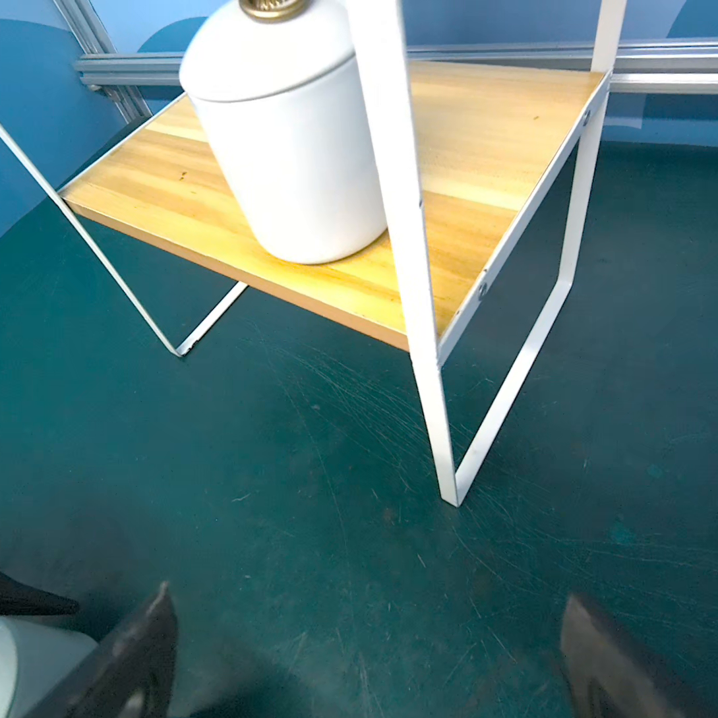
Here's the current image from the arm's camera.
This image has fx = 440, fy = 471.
Query: vertical offset, wrist-cam image, gripper line to the white canister at column 269, row 75
Result: up by 0.106m
Query: need to line the fingers up with the white canister at column 269, row 75, which way, left or right?
Result: left
